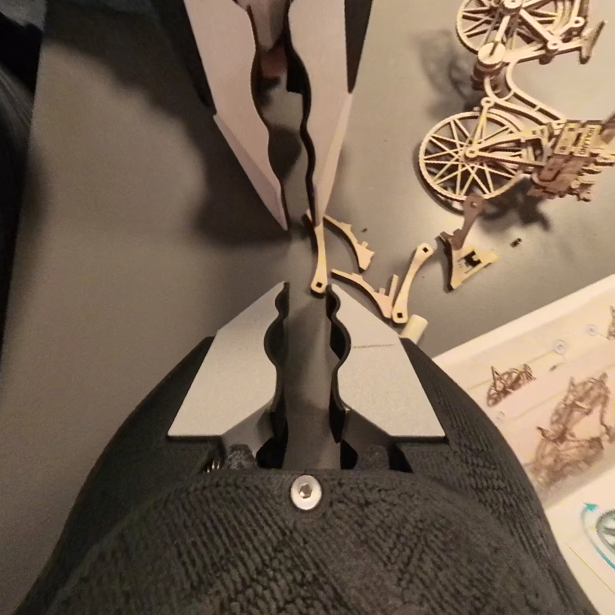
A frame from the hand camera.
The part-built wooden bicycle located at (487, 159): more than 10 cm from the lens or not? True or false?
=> true
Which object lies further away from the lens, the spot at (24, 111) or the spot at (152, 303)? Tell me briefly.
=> My answer is the spot at (24, 111).
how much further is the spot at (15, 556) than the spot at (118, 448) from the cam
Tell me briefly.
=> Roughly 5.3 cm farther from the camera.
